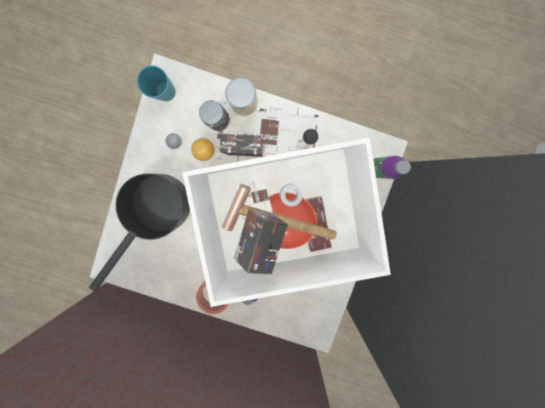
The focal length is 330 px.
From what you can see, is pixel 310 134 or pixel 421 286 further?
pixel 421 286

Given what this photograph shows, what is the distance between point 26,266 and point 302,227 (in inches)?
59.06

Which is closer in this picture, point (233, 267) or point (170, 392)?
point (170, 392)

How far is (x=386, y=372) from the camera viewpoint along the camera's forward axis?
949mm

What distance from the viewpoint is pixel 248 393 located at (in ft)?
2.627

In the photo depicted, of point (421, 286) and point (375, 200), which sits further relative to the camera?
point (421, 286)

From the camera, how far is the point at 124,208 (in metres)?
0.863

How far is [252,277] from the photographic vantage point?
2.746ft

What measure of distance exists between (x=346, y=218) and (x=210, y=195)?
15.07 inches

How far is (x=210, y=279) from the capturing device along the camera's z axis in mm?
724

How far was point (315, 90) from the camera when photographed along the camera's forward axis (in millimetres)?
1488

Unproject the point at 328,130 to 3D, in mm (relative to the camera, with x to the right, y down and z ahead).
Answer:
(153, -203, 895)

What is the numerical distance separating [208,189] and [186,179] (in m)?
0.184

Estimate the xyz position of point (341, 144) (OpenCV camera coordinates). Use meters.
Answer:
(0.145, -0.124, 0.682)

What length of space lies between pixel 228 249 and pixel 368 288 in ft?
2.098

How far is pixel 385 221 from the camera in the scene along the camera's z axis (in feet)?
4.347

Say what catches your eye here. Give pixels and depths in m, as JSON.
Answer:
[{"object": "ball", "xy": [310, 136], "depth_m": 0.854}, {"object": "can", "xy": [242, 96], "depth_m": 0.778}, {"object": "jar", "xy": [214, 116], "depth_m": 0.782}]

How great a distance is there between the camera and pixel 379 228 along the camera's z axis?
27.58 inches
